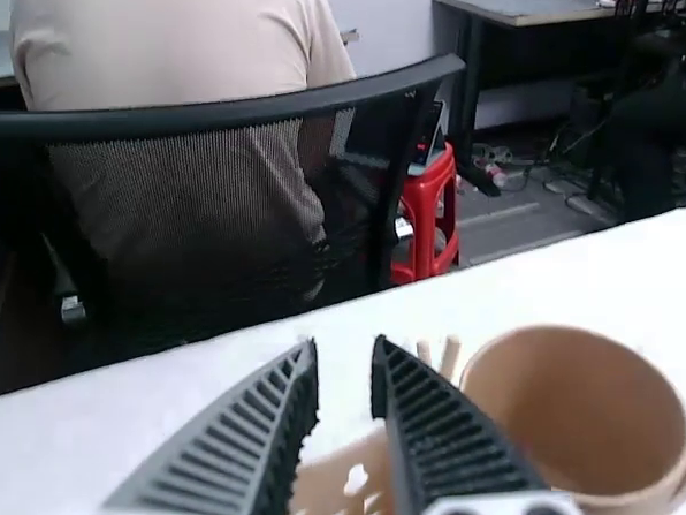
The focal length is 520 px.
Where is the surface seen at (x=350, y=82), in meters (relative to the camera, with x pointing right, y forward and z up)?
(0.007, 0.457, 0.154)

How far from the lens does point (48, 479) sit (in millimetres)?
344

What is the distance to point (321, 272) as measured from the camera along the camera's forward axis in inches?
25.93

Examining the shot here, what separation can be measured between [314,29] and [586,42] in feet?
4.861

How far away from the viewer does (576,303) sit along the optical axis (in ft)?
1.450

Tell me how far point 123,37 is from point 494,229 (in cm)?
129.7

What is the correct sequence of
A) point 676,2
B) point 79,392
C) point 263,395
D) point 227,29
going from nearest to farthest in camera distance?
1. point 263,395
2. point 79,392
3. point 227,29
4. point 676,2

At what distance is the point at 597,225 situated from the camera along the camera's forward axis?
64.12 inches

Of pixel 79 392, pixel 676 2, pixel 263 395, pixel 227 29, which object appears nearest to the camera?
pixel 263 395

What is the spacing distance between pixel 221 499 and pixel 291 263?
0.554 m

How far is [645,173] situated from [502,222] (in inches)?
16.02

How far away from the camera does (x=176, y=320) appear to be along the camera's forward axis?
24.32 inches

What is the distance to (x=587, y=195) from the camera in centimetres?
173.5

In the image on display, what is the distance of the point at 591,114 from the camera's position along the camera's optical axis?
5.639 feet

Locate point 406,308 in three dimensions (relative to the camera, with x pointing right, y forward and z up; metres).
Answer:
(0.054, 0.440, -0.042)

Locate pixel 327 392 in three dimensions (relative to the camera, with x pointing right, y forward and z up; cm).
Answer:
(-1.1, 38.2, -9.8)

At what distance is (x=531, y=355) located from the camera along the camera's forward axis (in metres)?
0.210

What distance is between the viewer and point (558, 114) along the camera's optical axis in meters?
1.981

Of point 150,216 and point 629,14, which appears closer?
point 150,216

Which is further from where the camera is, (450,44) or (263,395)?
(450,44)

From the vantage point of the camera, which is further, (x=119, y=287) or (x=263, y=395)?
(x=119, y=287)

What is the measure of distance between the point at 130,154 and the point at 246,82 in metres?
0.166

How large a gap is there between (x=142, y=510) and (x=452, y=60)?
19.62 inches
